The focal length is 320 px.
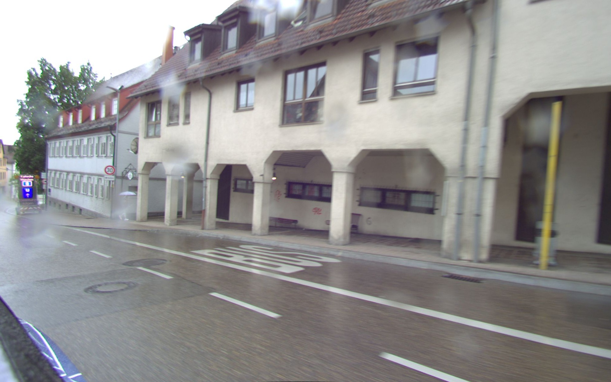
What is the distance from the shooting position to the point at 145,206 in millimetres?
18864

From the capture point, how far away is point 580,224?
8422 mm

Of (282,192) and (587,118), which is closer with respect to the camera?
(587,118)

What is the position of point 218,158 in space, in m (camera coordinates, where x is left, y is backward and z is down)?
(3.53, -13.68, -1.31)

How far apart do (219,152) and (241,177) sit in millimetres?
3783

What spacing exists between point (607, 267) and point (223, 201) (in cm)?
1591

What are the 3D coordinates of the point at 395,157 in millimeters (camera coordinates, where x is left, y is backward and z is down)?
(-3481, -11736, -1172)

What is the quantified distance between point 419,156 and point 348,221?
3.69m

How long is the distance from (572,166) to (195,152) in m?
13.8

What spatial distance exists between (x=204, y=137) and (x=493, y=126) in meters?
11.4

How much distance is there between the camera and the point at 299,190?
14.8 m

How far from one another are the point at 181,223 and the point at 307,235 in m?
9.18

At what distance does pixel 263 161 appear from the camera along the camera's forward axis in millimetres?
11897

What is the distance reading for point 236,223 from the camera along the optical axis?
1757 centimetres

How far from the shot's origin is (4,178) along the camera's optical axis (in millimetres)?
74747

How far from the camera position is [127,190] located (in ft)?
70.2

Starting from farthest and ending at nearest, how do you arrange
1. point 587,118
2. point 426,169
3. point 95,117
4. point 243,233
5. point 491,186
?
1. point 95,117
2. point 243,233
3. point 426,169
4. point 587,118
5. point 491,186

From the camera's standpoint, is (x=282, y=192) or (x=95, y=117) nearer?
(x=282, y=192)

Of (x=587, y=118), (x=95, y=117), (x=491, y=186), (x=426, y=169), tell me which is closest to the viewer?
(x=491, y=186)

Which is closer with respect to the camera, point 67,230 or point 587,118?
point 587,118

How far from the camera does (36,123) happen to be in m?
36.7

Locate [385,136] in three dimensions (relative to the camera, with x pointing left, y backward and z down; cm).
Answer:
(-234, -875, -143)

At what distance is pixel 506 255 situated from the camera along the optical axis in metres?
8.01
